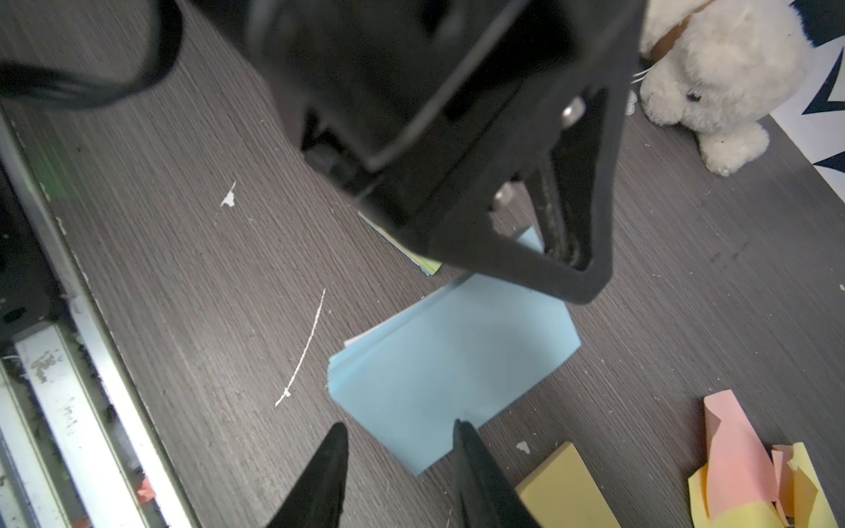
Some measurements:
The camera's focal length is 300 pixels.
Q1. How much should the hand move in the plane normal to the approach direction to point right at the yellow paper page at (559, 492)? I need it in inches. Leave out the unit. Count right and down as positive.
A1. (4.1, 5.3)

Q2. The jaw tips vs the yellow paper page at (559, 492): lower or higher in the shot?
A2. higher

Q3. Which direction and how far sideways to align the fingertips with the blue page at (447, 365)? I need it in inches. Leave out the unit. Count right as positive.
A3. 0.5

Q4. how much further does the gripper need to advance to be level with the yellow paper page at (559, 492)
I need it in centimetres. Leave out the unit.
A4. 5.7

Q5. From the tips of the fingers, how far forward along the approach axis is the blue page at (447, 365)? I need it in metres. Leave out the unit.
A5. 0.007

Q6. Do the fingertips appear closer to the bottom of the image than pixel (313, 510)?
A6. no

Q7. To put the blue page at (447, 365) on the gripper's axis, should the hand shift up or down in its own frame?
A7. up

